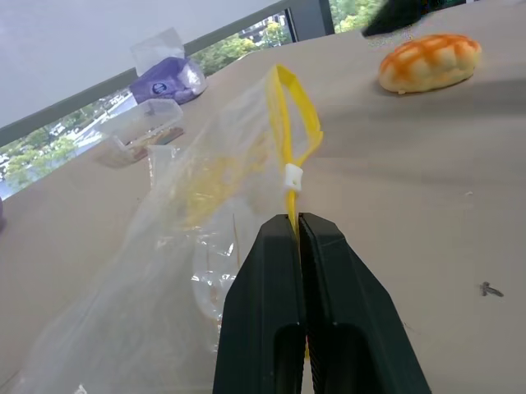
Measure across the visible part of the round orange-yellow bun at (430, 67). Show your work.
Real span ~ 4.8 cm
Opposite edges: (423, 37), (435, 88)
Span in the image = sqrt((435 - 423)**2 + (88 - 37)**2) = 52 px
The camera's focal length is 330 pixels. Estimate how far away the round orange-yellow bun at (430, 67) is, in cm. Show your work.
Distance from the camera = focal length * real span / span in the image = 330 * 4.8 / 52 = 30.5 cm
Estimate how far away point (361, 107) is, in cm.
31.8
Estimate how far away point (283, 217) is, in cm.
9.2
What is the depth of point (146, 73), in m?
0.563
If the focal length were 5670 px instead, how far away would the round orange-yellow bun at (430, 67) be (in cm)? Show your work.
Distance from the camera = focal length * real span / span in the image = 5670 * 4.8 / 52 = 523.4 cm
